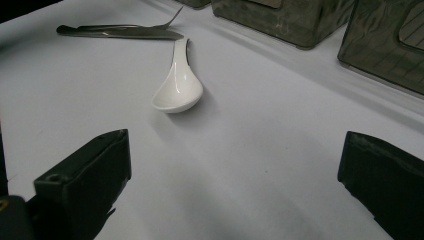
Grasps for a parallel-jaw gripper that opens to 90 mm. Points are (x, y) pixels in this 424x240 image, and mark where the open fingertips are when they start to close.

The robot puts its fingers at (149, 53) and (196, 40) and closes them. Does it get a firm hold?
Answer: No

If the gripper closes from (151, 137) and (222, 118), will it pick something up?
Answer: No

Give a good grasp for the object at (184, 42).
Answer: [[154, 86], [205, 72]]

